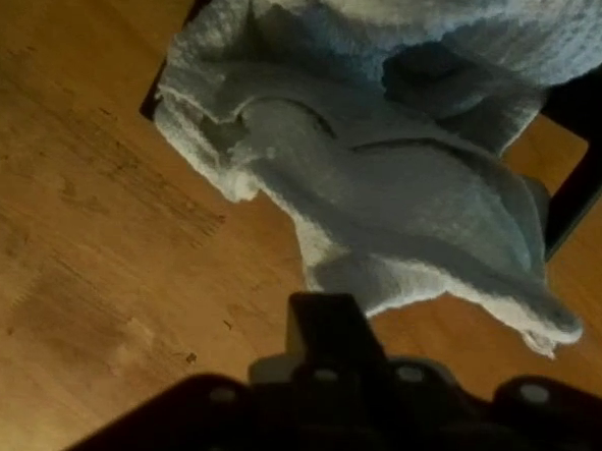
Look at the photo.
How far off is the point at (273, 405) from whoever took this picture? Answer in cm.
Close to 11.8 cm.
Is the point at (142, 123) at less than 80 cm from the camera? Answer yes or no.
Yes.
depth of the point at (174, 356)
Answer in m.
It's 0.407 m away.
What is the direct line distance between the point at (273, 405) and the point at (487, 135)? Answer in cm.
My estimate is 15.3 cm.
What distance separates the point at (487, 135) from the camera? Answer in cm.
The depth is 24.6 cm.
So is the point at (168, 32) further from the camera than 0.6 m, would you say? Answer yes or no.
No.
